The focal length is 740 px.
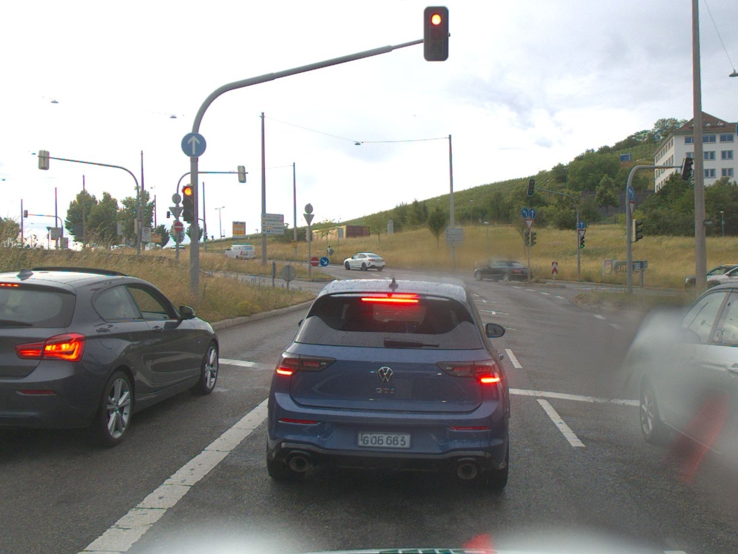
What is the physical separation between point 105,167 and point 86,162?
1010mm

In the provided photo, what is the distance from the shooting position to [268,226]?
58.8 meters

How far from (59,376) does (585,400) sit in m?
6.24

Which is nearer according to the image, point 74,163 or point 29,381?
point 29,381

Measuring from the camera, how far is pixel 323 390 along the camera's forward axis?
4893 millimetres

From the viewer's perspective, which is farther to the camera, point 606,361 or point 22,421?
point 606,361

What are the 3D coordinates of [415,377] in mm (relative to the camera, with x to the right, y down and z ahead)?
(305, 623, 4817)

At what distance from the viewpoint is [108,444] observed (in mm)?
6167

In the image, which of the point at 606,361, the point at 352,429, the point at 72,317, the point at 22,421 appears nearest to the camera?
the point at 352,429

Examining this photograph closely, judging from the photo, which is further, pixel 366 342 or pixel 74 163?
pixel 74 163

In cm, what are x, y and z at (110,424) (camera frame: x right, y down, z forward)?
(-220, 119, 643)

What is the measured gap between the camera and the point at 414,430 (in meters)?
4.78

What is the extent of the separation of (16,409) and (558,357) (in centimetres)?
1044

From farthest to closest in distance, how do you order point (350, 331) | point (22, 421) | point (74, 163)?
point (74, 163)
point (22, 421)
point (350, 331)

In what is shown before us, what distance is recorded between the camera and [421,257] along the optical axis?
75.7 metres

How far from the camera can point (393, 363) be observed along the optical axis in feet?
15.8

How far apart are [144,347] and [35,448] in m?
1.26

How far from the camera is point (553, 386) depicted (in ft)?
34.9

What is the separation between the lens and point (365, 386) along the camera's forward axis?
4.86 m

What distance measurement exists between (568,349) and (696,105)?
16.2m

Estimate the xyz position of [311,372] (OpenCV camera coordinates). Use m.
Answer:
(-0.38, 0.60, 4.95)

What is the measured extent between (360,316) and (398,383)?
21.4 inches

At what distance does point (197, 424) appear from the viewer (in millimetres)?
7420
